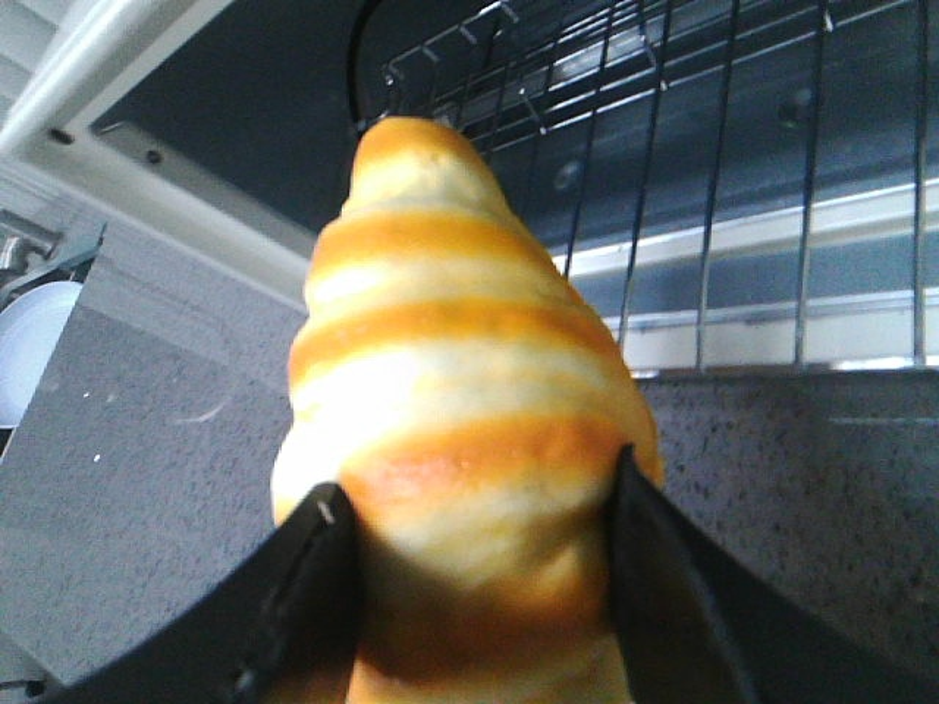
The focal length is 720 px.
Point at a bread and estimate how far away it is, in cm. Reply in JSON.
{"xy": [464, 395], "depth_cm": 10.1}
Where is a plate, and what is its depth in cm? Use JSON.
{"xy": [34, 319], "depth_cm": 96.7}
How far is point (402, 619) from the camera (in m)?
0.098
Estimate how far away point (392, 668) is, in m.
0.100
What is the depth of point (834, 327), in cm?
19.0
